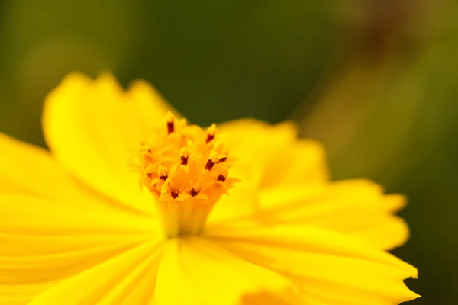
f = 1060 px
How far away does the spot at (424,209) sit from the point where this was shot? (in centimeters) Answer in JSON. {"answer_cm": 13.4}
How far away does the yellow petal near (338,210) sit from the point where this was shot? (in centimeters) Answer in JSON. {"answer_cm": 10.2}
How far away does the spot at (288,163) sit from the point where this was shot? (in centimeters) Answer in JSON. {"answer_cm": 11.3}
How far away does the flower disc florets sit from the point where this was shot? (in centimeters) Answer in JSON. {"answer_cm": 9.4}
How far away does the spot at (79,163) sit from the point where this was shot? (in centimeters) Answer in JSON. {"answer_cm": 10.2}
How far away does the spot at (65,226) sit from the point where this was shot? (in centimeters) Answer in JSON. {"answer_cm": 9.2}
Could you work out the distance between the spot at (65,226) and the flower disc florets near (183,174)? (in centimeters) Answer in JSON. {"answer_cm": 1.1}
